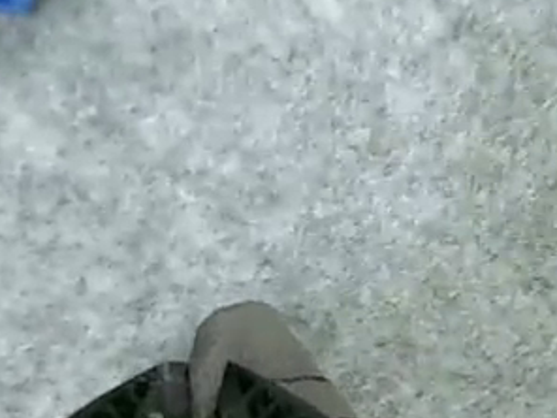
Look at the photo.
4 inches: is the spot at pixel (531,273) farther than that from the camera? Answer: yes
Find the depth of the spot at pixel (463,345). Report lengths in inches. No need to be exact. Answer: 6 inches
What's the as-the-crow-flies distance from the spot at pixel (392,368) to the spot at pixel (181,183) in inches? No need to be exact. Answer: 2 inches
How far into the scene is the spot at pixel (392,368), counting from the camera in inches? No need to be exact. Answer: 6 inches
